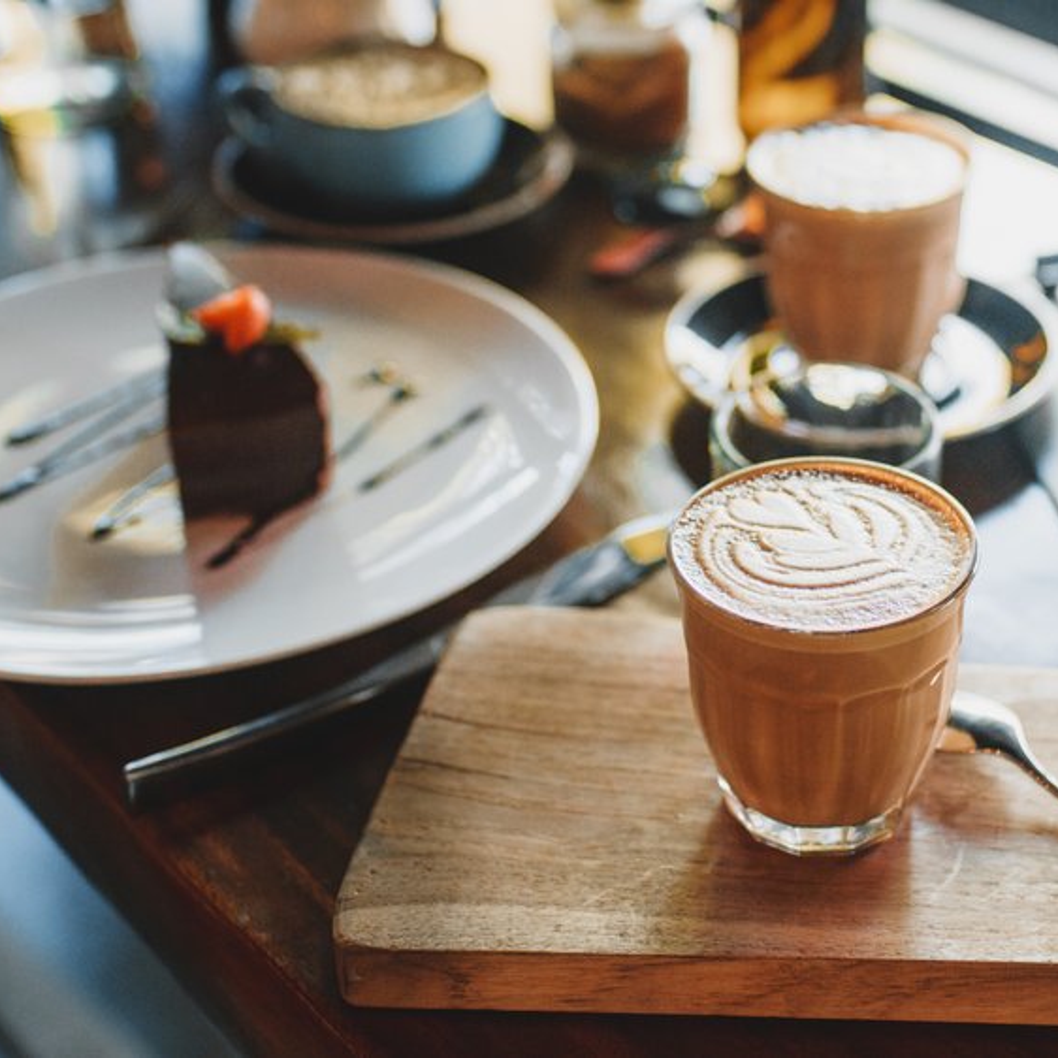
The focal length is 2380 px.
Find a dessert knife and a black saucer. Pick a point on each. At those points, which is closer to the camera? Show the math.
Dessert knife: at (418, 657), depth ≈ 68.3 cm
Black saucer: at (957, 366), depth ≈ 83.1 cm
Depths: 68.3 < 83.1
Closer: dessert knife
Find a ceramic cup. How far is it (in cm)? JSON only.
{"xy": [369, 121], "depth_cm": 92.6}
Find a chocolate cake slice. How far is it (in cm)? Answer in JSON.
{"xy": [243, 413], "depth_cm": 76.2}
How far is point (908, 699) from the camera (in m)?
0.60
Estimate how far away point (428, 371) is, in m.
0.83
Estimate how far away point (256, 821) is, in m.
0.65
